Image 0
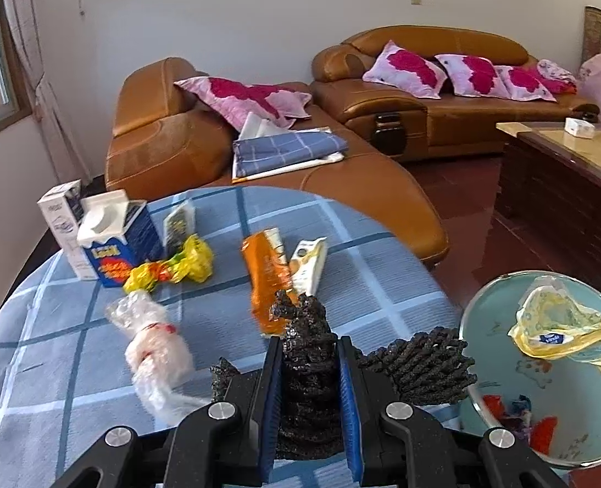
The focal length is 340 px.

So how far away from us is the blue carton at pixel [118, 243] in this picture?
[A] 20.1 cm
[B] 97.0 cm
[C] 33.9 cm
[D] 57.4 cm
C
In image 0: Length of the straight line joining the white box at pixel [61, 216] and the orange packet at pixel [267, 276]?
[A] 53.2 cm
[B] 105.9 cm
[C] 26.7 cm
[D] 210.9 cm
C
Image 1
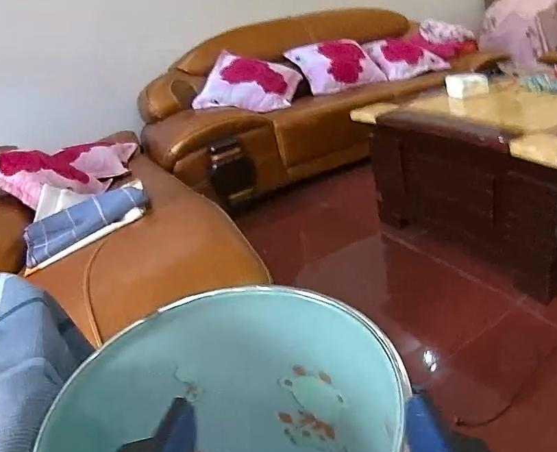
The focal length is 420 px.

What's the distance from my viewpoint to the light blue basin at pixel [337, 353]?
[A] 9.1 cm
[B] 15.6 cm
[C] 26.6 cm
C
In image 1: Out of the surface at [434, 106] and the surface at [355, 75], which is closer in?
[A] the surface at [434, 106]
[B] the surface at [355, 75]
A
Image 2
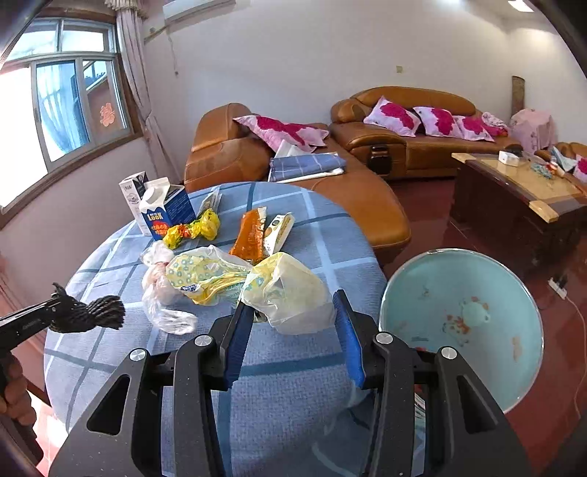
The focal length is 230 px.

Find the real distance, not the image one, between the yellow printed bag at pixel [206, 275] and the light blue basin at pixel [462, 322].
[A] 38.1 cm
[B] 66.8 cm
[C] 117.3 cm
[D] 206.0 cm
A
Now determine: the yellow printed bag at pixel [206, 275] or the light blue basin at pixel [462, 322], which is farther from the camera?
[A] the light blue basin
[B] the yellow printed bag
A
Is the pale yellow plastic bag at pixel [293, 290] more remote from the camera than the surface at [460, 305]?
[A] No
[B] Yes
A
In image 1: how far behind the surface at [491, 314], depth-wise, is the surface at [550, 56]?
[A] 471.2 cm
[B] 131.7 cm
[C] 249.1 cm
B
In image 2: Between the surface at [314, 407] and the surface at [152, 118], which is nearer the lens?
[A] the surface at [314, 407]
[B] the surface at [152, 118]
A
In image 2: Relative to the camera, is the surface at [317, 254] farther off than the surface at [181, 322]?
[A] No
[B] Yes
B
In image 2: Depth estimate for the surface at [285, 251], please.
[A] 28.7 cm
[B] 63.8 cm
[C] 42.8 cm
A
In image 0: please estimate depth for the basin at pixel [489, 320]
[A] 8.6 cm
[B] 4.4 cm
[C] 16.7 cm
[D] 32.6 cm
D
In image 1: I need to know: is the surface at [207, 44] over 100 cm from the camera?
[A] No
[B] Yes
B
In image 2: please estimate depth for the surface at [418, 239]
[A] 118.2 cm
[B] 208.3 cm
A
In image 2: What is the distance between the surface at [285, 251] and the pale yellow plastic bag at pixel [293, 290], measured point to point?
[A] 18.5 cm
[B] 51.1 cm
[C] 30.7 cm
A
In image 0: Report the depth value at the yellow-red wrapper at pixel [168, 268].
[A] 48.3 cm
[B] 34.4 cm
B
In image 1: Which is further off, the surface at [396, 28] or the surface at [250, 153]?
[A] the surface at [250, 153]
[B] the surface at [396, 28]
B
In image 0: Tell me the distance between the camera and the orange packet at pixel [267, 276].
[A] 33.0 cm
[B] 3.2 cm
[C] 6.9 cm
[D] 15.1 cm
A
